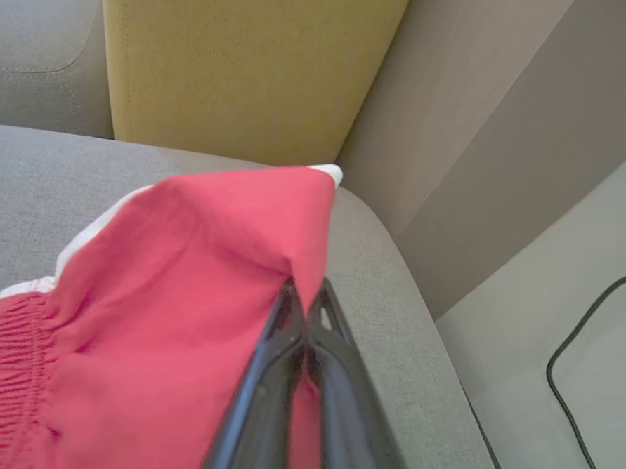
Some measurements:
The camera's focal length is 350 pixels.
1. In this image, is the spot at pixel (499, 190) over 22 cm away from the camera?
yes
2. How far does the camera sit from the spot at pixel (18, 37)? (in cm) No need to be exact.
40 cm
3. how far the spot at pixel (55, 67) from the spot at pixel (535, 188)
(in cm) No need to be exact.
57 cm
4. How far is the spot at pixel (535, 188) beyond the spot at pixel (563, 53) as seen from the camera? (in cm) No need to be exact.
10 cm
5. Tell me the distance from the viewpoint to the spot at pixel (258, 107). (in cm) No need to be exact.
41 cm
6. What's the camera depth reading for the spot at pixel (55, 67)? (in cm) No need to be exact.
41 cm
